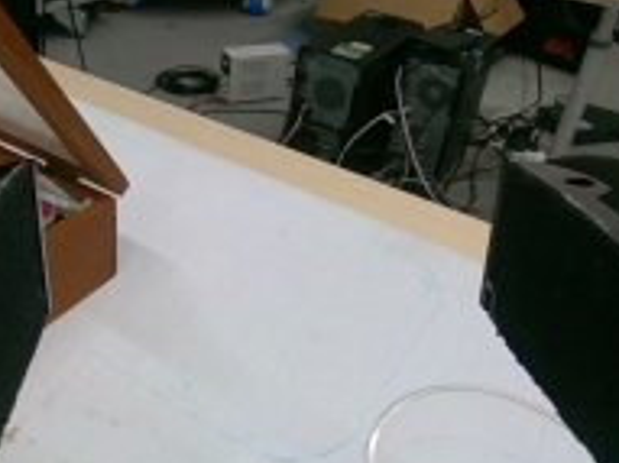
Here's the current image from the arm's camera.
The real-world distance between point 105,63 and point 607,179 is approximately 1.80 metres.
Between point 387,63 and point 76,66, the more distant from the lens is point 76,66.
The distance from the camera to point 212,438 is 0.30 metres.
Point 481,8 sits 2.52 metres from the camera.
